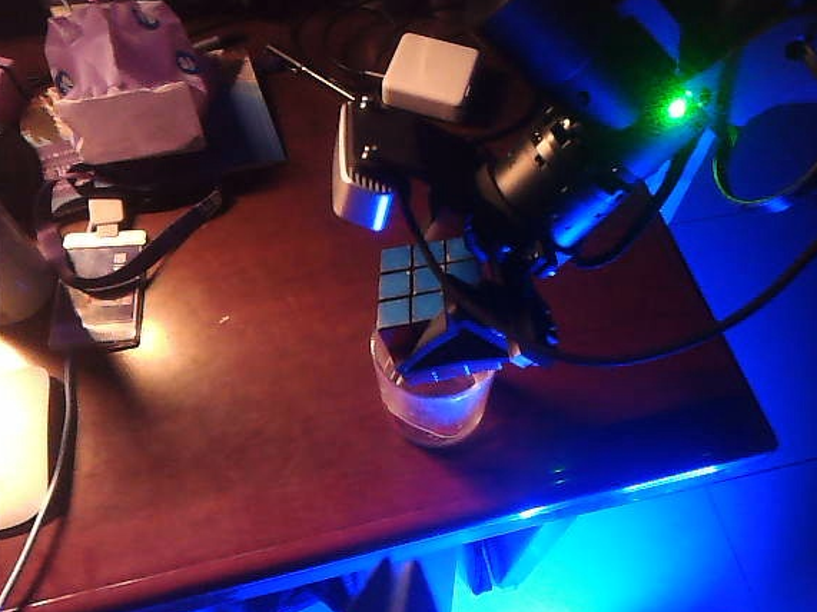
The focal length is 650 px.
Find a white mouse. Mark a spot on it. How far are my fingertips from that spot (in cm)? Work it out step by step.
Where the fingertips would meet: at (399, 570), depth ≈ 9.5 cm
White mouse: at (19, 391), depth ≈ 44.8 cm
Forward = object depth - fingertip depth = 44.8 - 9.5 = 35.3 cm
Right of the fingertips ≈ -29.6 cm
Down from the fingertips ≈ 1.7 cm
Distance = √(forward² + right² + down²) = √(35.3² + (-29.6)² + 1.7²) = 46.1 cm
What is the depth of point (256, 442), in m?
0.455
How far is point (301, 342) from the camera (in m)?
0.496
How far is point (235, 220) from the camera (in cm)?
55.1
